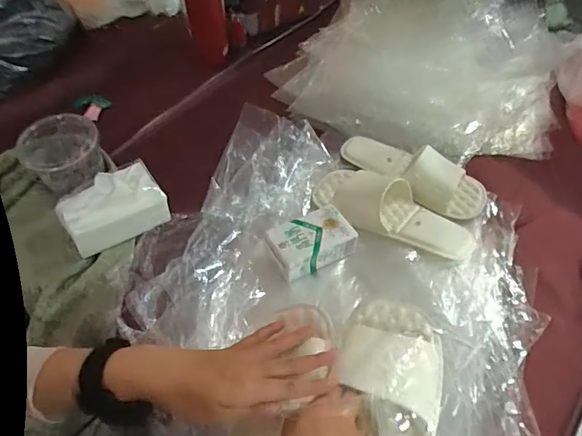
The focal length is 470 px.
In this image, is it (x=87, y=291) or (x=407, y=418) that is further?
(x=87, y=291)

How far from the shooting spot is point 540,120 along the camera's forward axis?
786 mm

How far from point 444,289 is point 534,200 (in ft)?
0.800

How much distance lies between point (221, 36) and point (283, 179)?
1.195 ft

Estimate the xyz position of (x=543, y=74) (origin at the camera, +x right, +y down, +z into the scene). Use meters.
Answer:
(0.415, -0.236, 0.768)

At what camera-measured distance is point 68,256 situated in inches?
24.71

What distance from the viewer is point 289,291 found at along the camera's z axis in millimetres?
591

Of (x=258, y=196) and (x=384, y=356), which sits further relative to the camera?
(x=258, y=196)

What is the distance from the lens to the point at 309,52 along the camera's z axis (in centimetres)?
80.5

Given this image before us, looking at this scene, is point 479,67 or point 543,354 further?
point 479,67

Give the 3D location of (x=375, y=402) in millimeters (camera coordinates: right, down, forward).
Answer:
(75, 164, 416)

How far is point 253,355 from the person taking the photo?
1.440 feet

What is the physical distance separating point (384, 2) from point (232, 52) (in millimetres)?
308

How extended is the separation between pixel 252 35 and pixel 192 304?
2.005 feet

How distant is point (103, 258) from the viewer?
24.63 inches

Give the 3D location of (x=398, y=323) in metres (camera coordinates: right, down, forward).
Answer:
(0.112, 0.110, 0.487)

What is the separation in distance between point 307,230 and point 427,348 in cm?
22.3

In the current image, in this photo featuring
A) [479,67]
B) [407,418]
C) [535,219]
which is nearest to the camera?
[407,418]

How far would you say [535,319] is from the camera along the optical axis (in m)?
0.586

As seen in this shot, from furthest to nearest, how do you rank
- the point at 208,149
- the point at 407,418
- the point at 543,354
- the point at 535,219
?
the point at 208,149 > the point at 535,219 > the point at 543,354 > the point at 407,418

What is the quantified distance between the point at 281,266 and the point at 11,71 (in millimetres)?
580

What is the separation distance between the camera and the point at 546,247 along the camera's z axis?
642 mm

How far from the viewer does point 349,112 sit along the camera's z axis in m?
0.756
